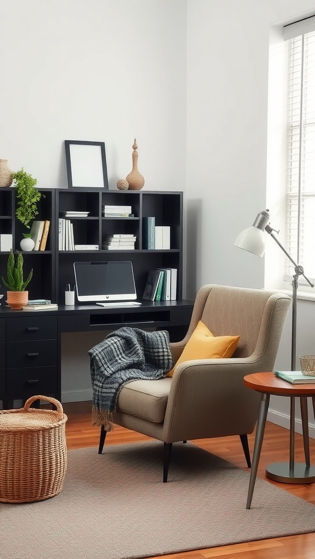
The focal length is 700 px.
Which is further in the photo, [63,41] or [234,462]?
[63,41]

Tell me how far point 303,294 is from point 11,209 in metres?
1.99

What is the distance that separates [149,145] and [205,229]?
0.78 m

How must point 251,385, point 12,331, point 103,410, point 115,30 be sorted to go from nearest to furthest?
point 251,385, point 103,410, point 12,331, point 115,30

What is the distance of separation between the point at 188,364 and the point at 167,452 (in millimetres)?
446

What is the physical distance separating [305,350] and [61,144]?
226cm

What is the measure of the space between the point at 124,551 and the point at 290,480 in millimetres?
1093

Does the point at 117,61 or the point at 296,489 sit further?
the point at 117,61

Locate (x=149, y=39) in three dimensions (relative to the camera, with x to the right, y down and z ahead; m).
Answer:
(-0.06, -1.82, 5.27)

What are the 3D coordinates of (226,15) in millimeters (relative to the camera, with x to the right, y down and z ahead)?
(481, -1859, 4895)

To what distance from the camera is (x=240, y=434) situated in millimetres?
3580

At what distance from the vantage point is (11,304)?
4.51 metres

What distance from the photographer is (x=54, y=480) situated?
3.13 meters

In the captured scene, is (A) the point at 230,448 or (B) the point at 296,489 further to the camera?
(A) the point at 230,448

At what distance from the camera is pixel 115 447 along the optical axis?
3.97 m

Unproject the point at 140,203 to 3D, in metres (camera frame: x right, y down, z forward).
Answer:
(-0.12, -0.55, 5.03)

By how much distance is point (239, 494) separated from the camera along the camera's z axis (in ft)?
10.5

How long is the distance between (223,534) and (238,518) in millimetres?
171

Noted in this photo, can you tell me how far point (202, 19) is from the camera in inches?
204

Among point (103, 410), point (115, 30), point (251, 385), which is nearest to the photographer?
point (251, 385)

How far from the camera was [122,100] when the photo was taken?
205 inches

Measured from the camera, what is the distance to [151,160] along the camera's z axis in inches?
210

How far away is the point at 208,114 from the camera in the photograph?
516cm
